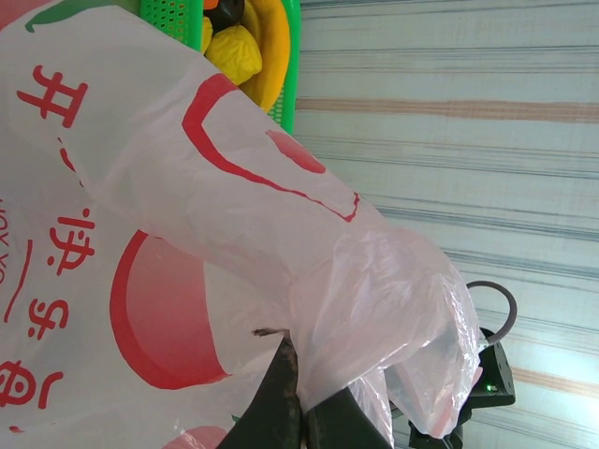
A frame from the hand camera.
(1) Camera-to-pixel column 520, row 89 range?
Solution: 700 mm.
(2) Find the distance between pixel column 461, row 57 and the camera.
Solution: 730 mm.
(3) I'd like the distance from the camera to pixel column 427, row 183.
Solution: 770 mm.
